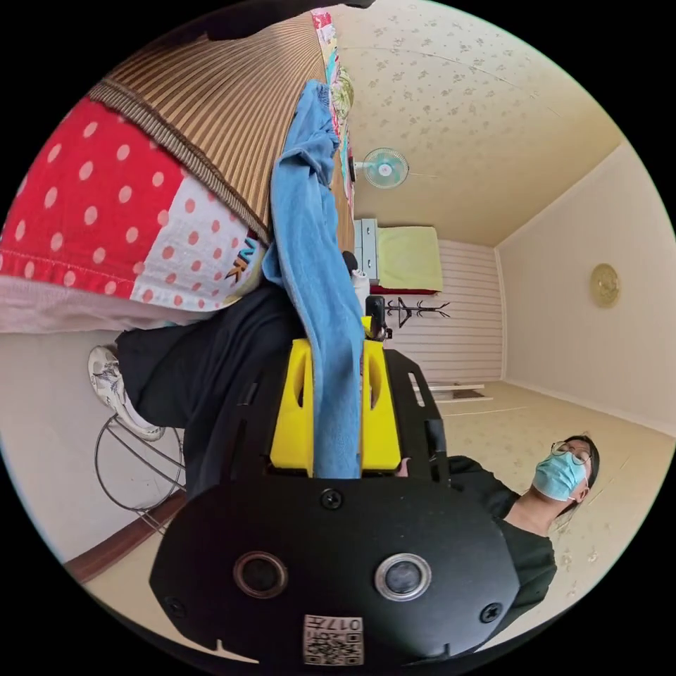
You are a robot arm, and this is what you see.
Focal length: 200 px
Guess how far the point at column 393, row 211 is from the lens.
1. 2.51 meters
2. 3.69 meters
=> 1
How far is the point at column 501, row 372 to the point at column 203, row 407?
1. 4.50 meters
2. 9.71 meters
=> 1
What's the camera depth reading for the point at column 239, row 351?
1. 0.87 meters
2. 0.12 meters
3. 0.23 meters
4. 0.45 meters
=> 3
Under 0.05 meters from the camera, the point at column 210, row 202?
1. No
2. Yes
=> 1
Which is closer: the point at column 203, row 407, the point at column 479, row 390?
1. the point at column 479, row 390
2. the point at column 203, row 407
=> 2
